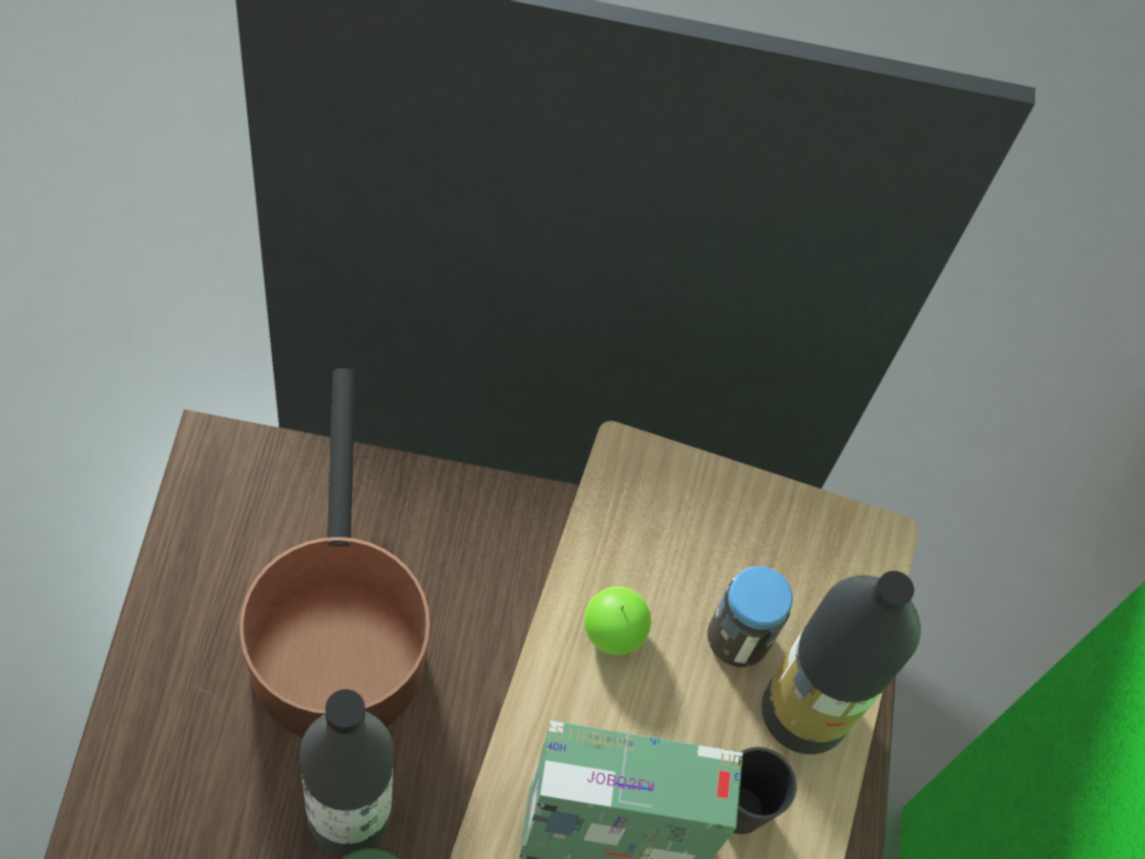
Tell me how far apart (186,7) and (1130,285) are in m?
1.794

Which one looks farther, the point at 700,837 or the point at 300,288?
the point at 300,288

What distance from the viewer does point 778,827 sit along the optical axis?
5.069 feet

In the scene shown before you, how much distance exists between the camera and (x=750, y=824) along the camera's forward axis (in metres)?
1.483

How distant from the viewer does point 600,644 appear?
1573 mm

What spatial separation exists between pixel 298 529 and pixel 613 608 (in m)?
0.325

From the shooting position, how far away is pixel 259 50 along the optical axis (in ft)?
5.480

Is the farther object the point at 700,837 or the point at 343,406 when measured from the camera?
the point at 343,406

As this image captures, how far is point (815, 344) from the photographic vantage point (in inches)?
77.98

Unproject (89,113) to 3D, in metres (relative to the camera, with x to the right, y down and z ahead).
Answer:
(-0.850, -0.557, 2.908)

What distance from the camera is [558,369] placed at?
2.127 meters

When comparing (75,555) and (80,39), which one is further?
(80,39)

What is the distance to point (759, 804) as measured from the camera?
155.0cm

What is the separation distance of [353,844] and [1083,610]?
1.578 m

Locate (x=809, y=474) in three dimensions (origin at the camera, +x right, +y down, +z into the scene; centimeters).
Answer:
(32.5, 6.2, 226.7)

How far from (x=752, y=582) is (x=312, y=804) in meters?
0.447

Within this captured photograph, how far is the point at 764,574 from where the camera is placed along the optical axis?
153.9cm
